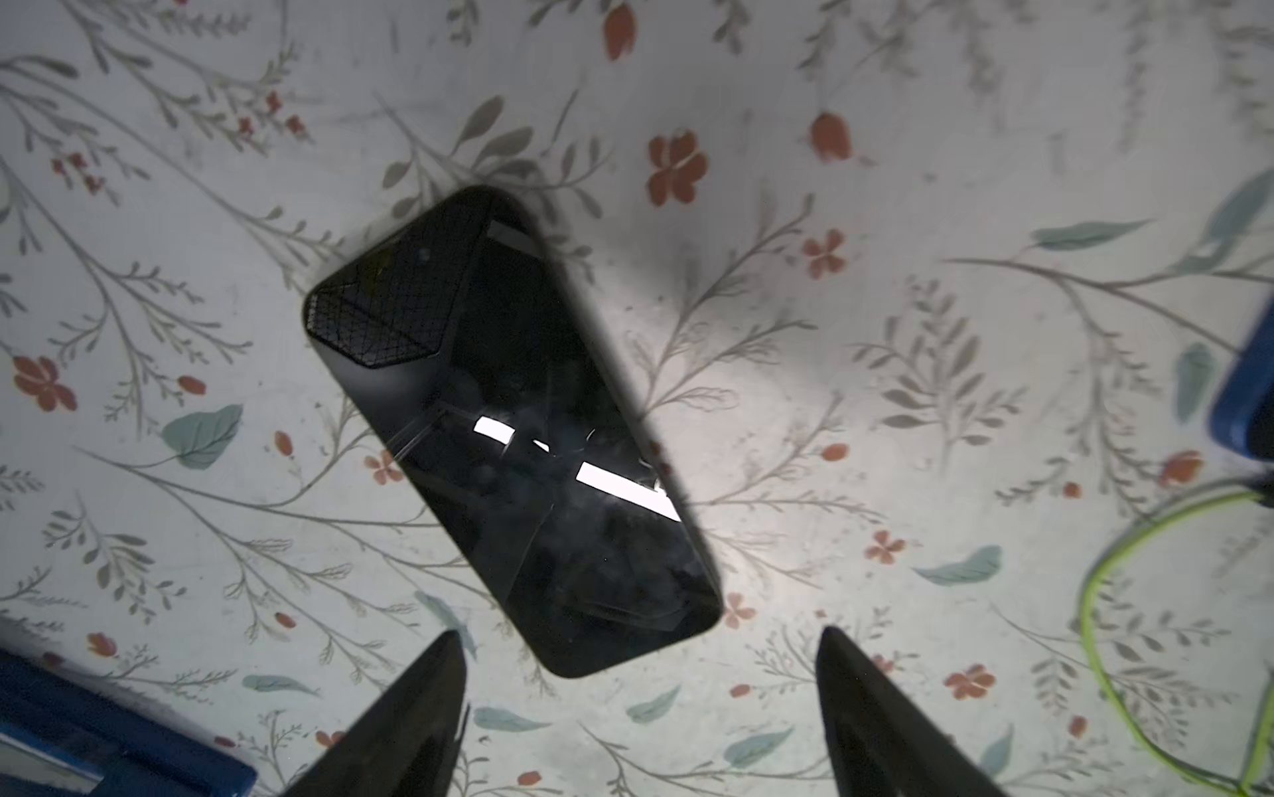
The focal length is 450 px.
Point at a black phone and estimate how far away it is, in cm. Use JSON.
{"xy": [444, 330], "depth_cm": 12.1}
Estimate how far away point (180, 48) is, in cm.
11.0
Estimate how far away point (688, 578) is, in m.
0.143
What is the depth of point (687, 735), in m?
0.177
